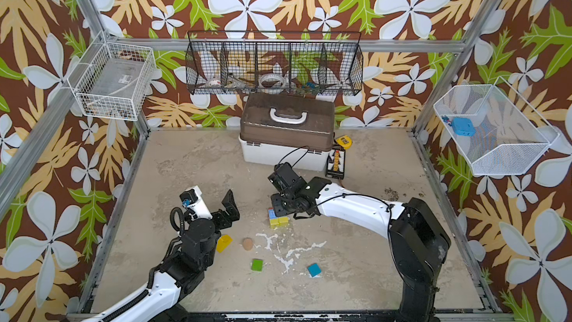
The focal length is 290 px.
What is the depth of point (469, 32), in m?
0.919
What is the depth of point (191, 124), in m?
1.259
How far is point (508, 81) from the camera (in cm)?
79.3
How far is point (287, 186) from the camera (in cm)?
71.3
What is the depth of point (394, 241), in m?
0.491
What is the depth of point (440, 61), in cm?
102.1
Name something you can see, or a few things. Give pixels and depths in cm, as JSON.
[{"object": "teal cube block", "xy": [314, 269], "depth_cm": 85.9}, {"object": "green cube block", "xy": [257, 264], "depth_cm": 86.8}, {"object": "black battery holder", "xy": [336, 161], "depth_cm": 110.3}, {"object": "blue object in basket", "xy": [463, 126], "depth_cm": 87.0}, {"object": "white wire basket", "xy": [115, 80], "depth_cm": 87.3}, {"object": "black wire basket", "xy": [257, 63], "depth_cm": 98.5}]
